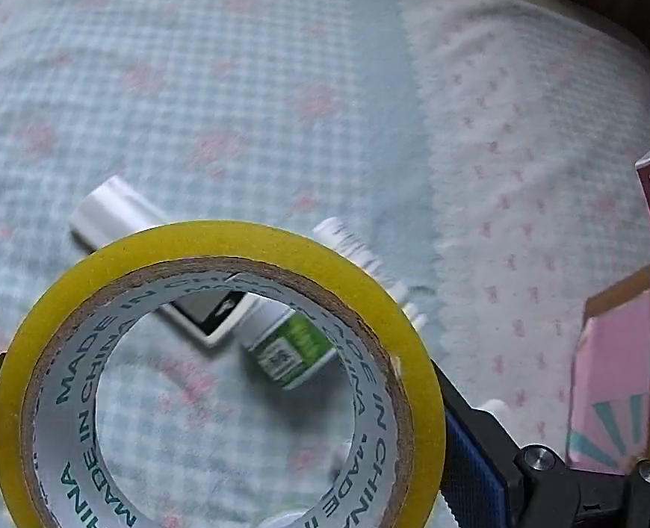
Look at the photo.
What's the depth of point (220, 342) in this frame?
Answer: Depth: 33 cm.
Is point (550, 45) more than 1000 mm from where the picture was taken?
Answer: No.
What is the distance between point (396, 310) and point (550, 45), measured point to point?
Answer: It's about 64 cm.
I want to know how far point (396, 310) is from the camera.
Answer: Depth: 9 cm.
